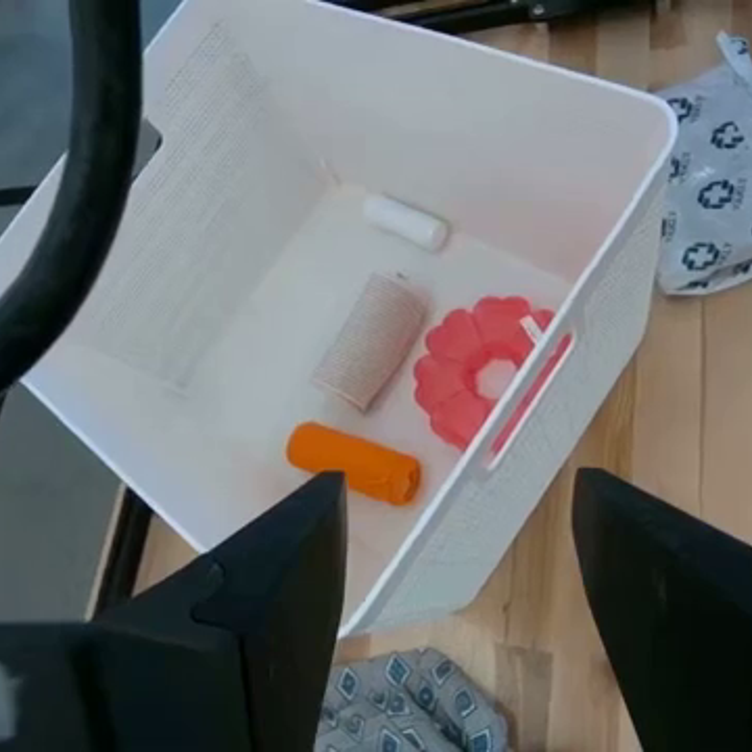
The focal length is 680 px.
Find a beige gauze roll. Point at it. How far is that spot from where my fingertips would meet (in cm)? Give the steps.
Where the fingertips would meet: pixel (467, 500), depth ≈ 11.0 cm
Beige gauze roll: pixel (383, 326), depth ≈ 53.9 cm
Ahead = object depth - fingertip depth = 53.9 - 11.0 = 42.9 cm
Right of the fingertips ≈ -2.7 cm
Down from the fingertips ≈ -6.3 cm
Total distance = √(ahead² + right² + down²) = √(42.9² + (-2.7)² + (-6.3)²) = 43.4 cm
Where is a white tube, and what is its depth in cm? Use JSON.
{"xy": [391, 216], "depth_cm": 58.9}
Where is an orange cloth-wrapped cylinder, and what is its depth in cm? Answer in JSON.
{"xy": [383, 471], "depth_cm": 50.5}
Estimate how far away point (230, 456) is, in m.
0.57
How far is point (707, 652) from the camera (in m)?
0.07
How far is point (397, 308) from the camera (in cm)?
54.1
